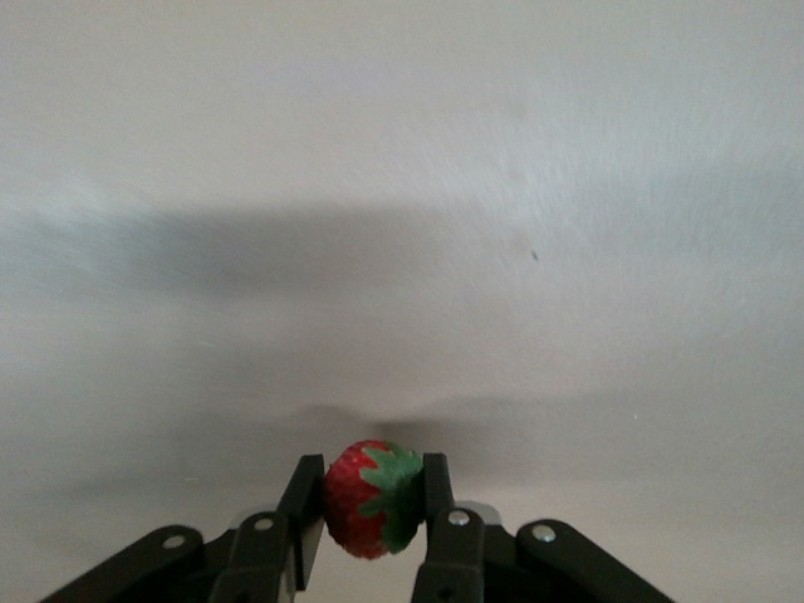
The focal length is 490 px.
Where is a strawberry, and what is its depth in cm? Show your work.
Pixel: (362, 518)
Edge pixels: (374, 440), (374, 558)
Span in the image = 558 - 440 = 118 px
Actual span ≈ 3.3 cm
Depth = focal length · actual span / span in the image = 490 · 3.3 / 118 = 13.7 cm
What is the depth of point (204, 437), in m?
0.187
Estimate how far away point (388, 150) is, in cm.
16.8
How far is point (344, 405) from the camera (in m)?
0.185
